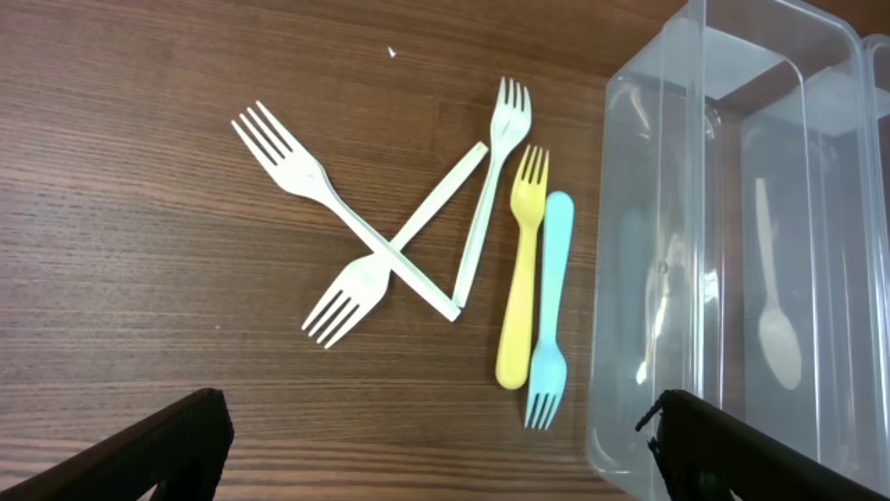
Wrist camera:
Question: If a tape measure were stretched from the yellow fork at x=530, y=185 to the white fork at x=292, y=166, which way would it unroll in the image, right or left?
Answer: Left

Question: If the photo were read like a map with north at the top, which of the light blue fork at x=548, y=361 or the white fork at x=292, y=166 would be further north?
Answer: The white fork

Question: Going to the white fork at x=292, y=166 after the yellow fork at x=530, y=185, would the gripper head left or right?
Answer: Left

